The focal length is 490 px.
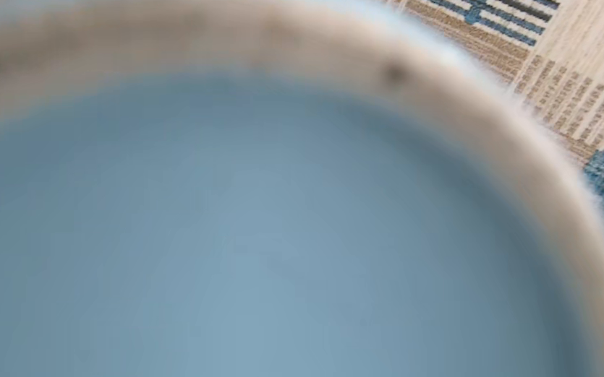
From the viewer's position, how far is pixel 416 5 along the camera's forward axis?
0.674 metres

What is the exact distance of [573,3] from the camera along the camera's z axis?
635mm

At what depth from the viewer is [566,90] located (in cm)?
64.9

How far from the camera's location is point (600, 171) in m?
0.655

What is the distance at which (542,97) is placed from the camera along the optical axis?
65.6cm

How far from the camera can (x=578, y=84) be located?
645 mm
